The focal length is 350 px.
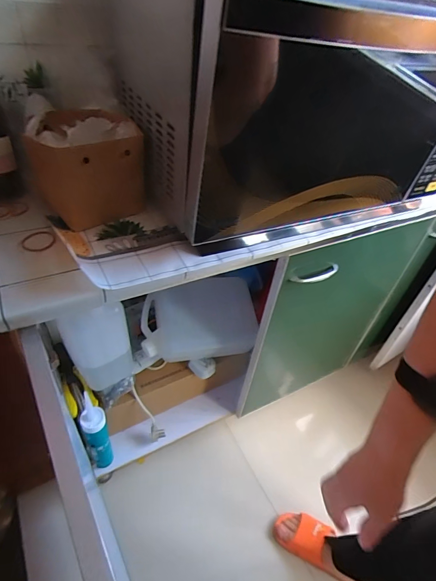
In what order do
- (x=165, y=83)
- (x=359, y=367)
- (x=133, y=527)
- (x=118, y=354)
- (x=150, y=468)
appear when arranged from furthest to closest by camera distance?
(x=359, y=367) → (x=150, y=468) → (x=133, y=527) → (x=118, y=354) → (x=165, y=83)

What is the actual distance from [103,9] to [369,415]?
1.175 m

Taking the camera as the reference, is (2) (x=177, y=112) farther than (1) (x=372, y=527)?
Yes

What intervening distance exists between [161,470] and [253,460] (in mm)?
270

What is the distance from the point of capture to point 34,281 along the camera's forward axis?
16.32 inches

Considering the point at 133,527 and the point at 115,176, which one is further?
the point at 133,527

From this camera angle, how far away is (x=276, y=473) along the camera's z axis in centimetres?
100.7

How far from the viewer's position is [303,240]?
547mm

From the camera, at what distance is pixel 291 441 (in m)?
1.058

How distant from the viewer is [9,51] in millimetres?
501

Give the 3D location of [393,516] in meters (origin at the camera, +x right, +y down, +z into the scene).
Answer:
(0.177, 0.229, 0.351)

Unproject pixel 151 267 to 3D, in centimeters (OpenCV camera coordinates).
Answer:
(-8.7, -3.0, 45.3)

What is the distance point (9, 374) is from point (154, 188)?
25.12 inches

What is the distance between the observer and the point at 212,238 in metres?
0.463

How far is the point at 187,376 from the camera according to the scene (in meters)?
0.908

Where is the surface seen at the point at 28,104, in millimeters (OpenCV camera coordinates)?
(-292, -287, 536)

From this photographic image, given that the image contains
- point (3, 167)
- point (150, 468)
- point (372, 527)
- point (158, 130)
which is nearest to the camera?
point (372, 527)

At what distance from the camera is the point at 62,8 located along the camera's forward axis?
0.496 m

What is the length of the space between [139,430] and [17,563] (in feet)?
1.284

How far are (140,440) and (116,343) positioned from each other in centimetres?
31.7

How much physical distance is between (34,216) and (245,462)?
874 mm

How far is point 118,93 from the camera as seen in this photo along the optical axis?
1.769ft

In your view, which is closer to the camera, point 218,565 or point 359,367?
point 218,565
